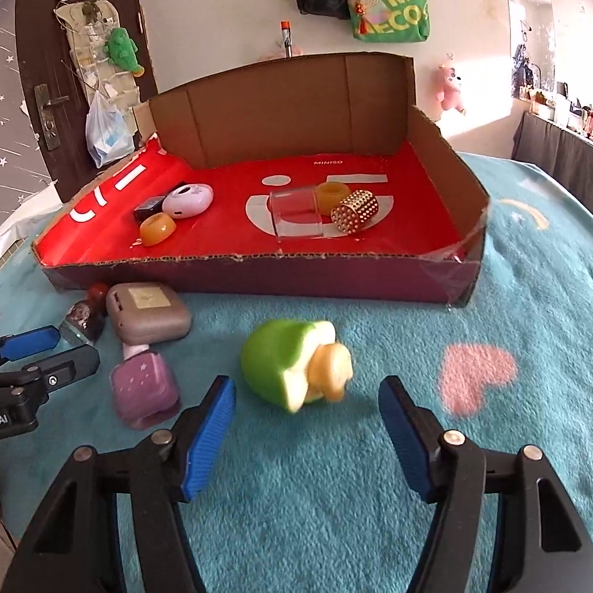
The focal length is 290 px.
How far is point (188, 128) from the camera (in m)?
0.33
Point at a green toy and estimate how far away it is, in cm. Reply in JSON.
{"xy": [295, 363], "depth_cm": 11.1}
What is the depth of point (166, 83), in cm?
100.6
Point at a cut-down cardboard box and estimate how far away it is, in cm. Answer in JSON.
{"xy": [316, 119], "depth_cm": 30.4}
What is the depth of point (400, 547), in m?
0.08
